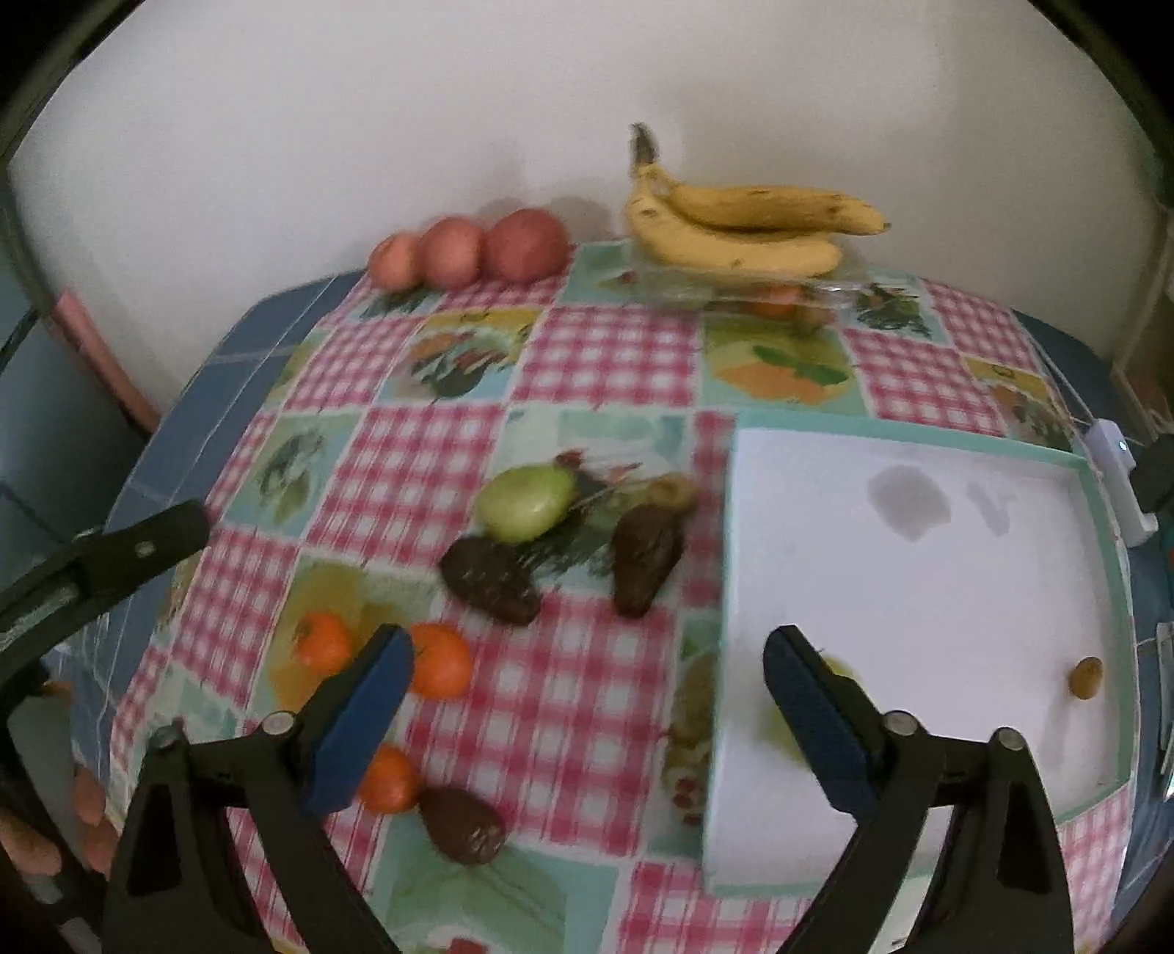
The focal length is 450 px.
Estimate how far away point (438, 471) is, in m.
0.28
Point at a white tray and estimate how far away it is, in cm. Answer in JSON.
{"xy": [955, 564], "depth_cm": 18.7}
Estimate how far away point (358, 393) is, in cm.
33.7
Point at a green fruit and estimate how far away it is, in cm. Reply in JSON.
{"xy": [519, 505], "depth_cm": 22.1}
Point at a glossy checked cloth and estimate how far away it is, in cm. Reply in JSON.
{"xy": [340, 432], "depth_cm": 31.9}
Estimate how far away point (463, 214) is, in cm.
42.5
